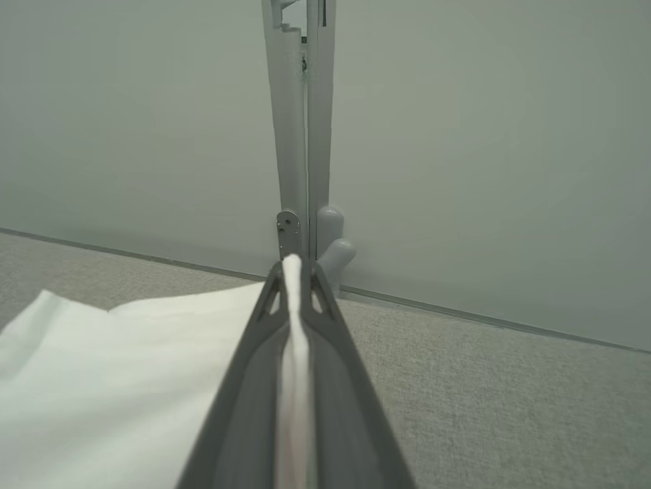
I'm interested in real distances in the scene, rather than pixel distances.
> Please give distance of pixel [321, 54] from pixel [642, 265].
Approx. 46.2 cm
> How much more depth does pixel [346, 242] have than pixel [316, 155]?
Approx. 7.9 cm
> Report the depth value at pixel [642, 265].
Approx. 45.5 cm
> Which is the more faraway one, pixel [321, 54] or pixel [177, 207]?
Pixel [177, 207]
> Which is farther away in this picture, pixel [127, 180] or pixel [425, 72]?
Pixel [127, 180]
